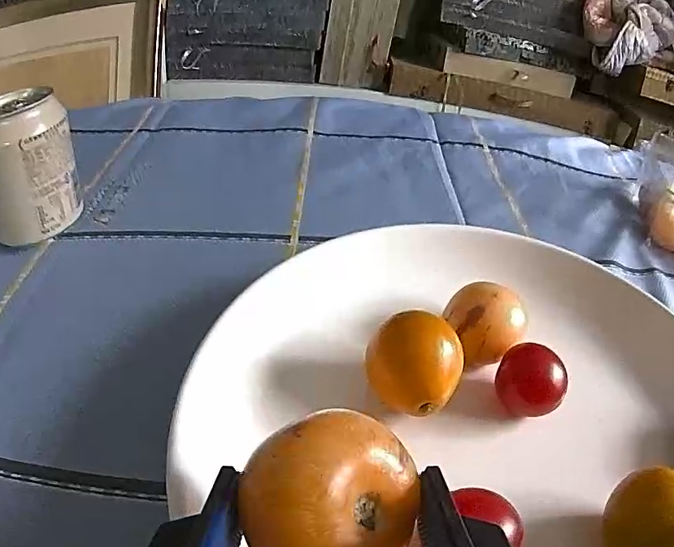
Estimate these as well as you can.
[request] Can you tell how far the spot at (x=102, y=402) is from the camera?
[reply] ~18.9cm.
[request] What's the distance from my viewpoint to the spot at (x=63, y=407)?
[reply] ~18.4cm.
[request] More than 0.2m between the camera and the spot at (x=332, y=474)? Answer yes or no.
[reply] No.
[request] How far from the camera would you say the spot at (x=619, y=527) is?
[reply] ~13.5cm.
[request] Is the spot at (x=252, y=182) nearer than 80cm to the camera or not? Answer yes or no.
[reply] Yes.
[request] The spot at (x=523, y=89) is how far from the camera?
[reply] ~114.4cm.
